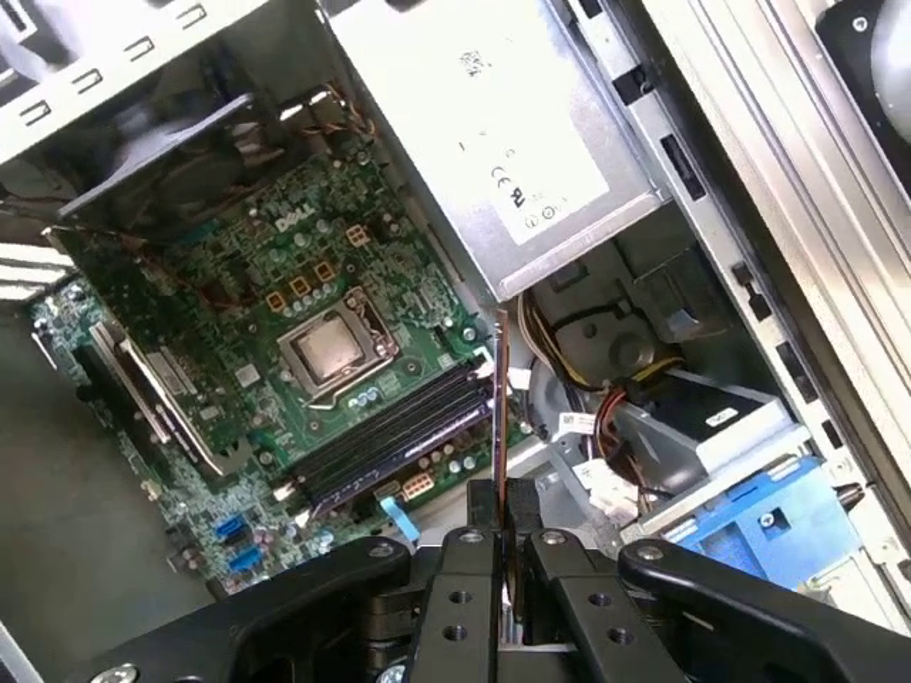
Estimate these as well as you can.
Which side edge of the frame is the motherboard at (282, 362) closest to: left or right?
Answer: left
Would the NumPy slice img[:, :img.shape[1] // 2] include the part of the motherboard at (282, 362)?
Answer: yes
